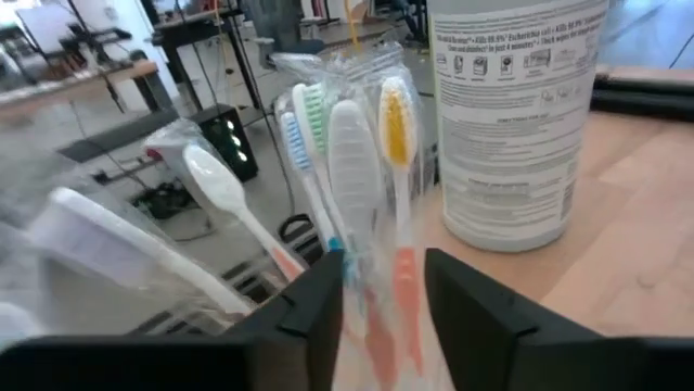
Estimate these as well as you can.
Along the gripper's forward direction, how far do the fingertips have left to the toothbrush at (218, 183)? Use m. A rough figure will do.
0.04 meters

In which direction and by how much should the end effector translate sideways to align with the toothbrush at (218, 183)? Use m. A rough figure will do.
0.06 meters to the left

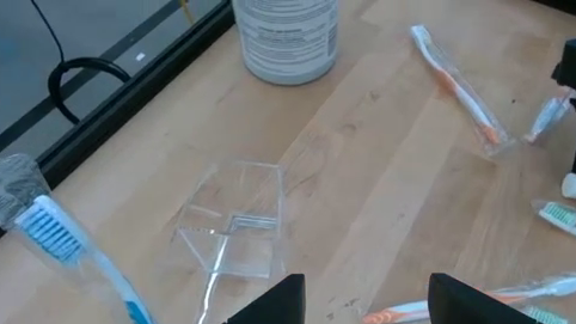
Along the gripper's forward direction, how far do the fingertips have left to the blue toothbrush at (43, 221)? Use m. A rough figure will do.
0.06 meters

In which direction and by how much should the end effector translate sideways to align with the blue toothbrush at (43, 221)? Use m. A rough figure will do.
0.13 meters to the left

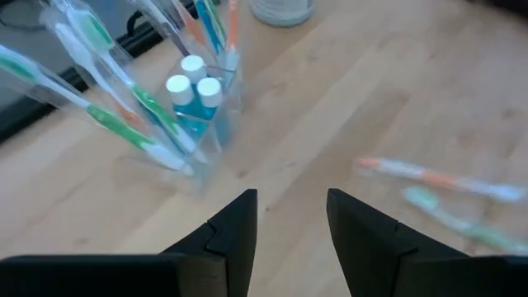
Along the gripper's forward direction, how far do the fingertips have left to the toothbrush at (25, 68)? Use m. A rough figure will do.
0.08 meters

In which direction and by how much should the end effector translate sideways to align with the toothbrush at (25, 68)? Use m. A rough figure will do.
0.16 meters to the left

